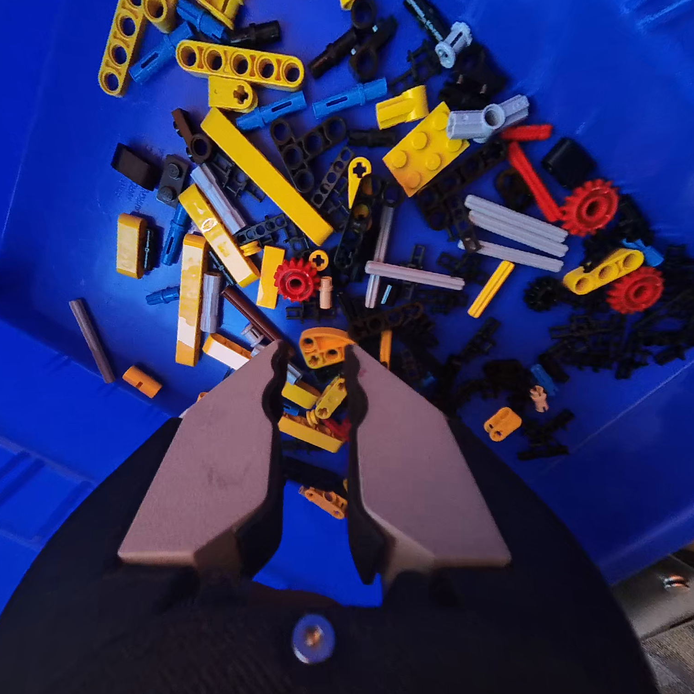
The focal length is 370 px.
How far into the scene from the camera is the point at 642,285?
15.0cm

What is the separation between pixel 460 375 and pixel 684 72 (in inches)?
4.26

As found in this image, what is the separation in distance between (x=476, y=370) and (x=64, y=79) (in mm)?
187

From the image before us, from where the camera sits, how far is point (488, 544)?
0.065m

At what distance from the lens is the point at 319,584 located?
15.8 centimetres

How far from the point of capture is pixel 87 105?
5.03 inches

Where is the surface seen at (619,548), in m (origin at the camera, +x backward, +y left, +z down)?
(-0.147, -0.106, 0.080)

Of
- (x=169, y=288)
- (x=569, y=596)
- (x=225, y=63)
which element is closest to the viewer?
(x=569, y=596)

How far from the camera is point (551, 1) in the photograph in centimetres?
9.4

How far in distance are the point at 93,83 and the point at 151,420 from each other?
129 millimetres

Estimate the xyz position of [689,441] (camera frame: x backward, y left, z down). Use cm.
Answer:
(-15.1, -13.1, 3.8)

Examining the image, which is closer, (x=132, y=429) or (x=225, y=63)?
(x=225, y=63)

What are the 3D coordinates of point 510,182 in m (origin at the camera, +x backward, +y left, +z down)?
(-0.139, -0.055, -0.056)

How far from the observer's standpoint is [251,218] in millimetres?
142

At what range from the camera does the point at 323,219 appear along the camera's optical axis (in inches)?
5.35

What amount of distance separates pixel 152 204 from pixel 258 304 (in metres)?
0.053

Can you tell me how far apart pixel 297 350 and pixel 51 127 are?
118 mm

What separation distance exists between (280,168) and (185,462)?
10.7cm

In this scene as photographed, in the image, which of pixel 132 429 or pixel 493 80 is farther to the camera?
pixel 132 429

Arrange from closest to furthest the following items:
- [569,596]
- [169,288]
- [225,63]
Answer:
[569,596] < [225,63] < [169,288]

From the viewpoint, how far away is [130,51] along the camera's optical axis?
0.119 metres

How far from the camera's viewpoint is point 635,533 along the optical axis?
0.146 metres
